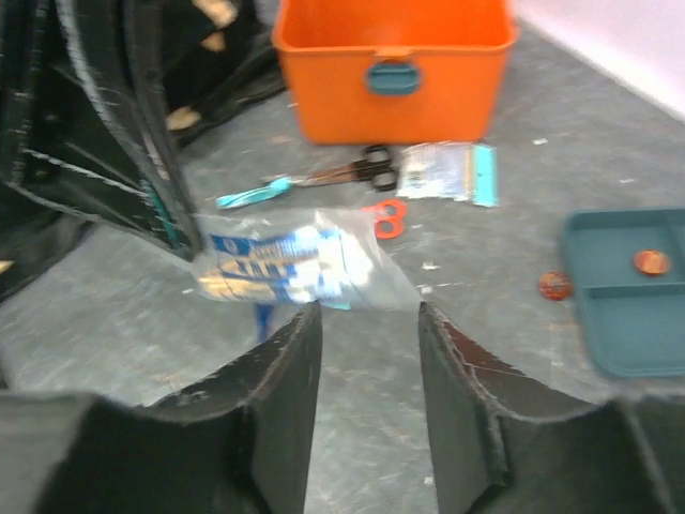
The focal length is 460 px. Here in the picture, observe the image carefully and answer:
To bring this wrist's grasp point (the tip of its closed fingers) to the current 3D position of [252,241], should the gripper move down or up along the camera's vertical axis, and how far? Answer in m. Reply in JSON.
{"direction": "up", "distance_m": 0.025}

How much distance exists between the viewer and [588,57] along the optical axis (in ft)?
1.834

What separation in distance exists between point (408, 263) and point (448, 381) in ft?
1.157

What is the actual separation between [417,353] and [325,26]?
0.399 metres

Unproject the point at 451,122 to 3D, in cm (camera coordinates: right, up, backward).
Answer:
(11.3, 13.9, -47.2)

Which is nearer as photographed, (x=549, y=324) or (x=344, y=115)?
(x=549, y=324)

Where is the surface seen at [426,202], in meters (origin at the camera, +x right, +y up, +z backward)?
(0.087, 0.055, -0.469)

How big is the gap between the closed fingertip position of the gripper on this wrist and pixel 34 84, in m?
0.151

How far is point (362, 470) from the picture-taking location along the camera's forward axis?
0.351 meters

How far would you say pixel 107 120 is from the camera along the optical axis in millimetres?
185

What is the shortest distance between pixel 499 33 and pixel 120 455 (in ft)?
1.630

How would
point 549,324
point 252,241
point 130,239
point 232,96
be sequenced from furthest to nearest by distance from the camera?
point 232,96, point 130,239, point 549,324, point 252,241

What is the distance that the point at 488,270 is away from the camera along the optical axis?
16.72 inches

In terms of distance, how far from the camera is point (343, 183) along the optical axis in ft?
1.612

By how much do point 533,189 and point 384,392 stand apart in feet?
0.851

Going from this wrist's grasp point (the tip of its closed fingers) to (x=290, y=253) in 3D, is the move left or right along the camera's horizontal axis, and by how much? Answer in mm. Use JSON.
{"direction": "left", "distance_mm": 32}

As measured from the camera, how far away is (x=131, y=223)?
0.223m

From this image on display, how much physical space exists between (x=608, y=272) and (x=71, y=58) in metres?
0.426

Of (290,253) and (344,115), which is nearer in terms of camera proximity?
(290,253)

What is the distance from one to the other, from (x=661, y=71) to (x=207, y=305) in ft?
1.858

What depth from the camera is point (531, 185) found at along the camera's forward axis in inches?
18.45

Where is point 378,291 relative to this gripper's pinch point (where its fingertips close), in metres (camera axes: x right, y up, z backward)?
(0.005, 0.004, -0.033)

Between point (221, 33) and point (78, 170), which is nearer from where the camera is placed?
point (78, 170)

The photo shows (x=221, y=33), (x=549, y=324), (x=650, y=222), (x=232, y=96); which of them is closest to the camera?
(x=549, y=324)

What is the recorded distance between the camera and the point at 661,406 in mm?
32

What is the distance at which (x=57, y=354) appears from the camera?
423 mm

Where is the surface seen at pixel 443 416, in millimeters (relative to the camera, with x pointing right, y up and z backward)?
(21, -33, -93)
